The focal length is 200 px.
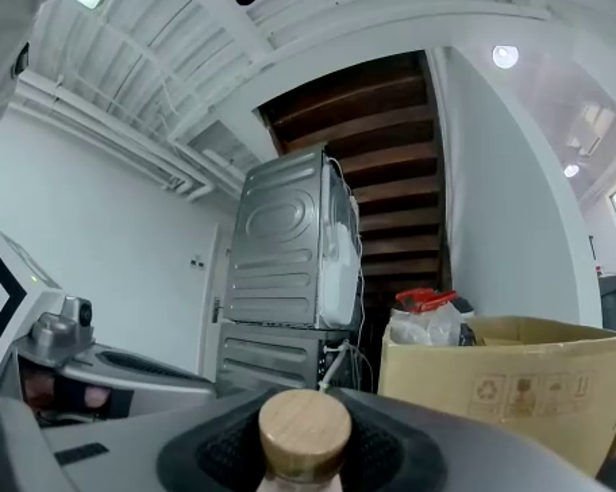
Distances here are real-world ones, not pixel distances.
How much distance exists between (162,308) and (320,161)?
2.055 meters

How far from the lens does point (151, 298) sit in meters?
1.713

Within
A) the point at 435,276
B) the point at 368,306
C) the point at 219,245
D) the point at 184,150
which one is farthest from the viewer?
the point at 219,245

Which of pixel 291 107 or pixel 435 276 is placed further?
pixel 435 276

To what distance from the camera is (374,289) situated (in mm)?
2264

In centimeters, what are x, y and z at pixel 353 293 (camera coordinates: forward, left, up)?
(87.0, -20.1, -20.7)

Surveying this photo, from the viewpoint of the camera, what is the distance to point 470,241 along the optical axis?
52.52 inches

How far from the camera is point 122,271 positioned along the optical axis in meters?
1.506

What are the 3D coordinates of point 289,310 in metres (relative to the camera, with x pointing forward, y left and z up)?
(0.709, 0.066, -0.230)

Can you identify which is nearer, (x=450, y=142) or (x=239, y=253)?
(x=239, y=253)

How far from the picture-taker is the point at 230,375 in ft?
2.365

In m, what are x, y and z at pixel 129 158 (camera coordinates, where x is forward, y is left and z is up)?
(1.577, 1.680, 0.917)

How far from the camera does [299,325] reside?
2.224 ft

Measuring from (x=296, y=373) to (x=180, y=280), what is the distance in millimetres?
2006

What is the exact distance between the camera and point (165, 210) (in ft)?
6.612

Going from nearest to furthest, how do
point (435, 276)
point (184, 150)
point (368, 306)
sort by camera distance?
point (184, 150), point (435, 276), point (368, 306)

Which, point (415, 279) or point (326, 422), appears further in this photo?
point (415, 279)

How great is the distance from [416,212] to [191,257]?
2.418 meters

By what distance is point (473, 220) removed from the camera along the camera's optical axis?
124.9 cm

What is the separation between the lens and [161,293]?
1.814 m

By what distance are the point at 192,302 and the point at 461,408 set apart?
8.269 ft

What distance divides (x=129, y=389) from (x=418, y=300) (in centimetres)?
65.4

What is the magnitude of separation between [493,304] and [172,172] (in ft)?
9.232
